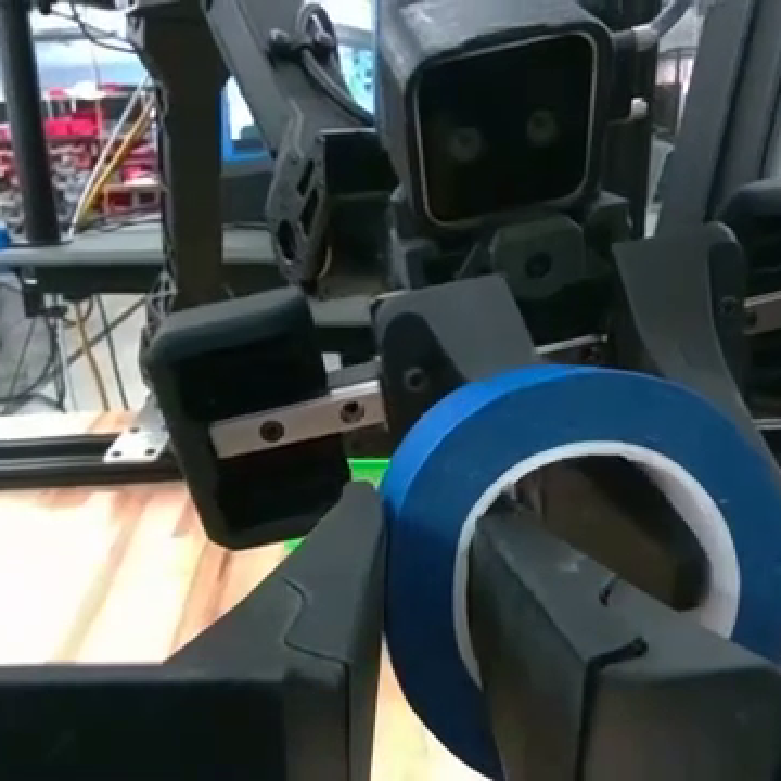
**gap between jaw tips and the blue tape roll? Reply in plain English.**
From the fingertips, the distance to the blue tape roll comes to 1.0 inches.

